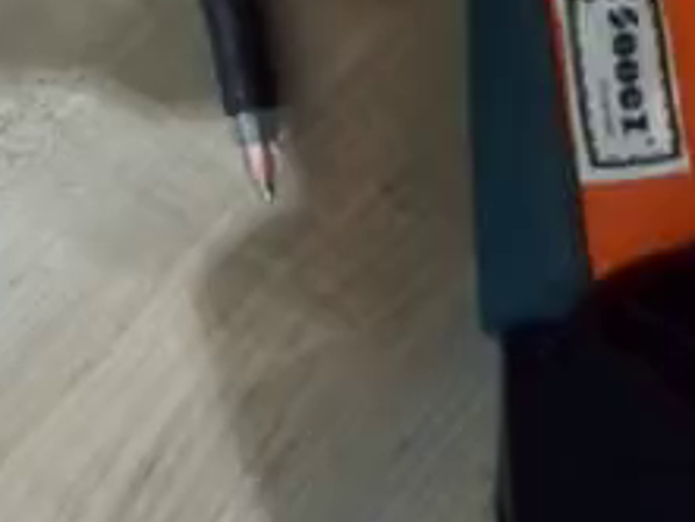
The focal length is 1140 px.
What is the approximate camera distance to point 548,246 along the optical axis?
0.661ft

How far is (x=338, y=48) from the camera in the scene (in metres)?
0.236

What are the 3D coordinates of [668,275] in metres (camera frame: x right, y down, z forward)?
(0.049, 0.002, 0.171)

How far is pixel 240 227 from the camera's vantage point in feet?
0.776

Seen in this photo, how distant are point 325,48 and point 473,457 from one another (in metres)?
0.092

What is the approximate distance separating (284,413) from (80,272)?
50 millimetres

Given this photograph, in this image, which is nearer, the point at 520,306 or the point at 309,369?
the point at 520,306

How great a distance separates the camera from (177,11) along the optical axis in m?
0.231

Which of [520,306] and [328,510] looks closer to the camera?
[520,306]

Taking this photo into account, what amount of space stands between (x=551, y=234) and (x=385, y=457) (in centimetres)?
7.0

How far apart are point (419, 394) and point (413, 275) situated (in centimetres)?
2.6

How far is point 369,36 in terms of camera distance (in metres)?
0.237

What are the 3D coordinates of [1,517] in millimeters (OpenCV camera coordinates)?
(-66, 50, 235)

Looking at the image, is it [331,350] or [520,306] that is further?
[331,350]

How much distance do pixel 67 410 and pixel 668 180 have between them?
12.6 cm

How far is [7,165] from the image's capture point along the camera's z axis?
0.752 feet

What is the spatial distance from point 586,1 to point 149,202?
9.6 centimetres

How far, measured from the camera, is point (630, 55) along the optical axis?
18.4 cm

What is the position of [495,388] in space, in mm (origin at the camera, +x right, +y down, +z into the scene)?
(32, 28, 247)

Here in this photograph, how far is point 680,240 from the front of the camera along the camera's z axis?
17.8 cm

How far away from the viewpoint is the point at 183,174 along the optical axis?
9.21 inches
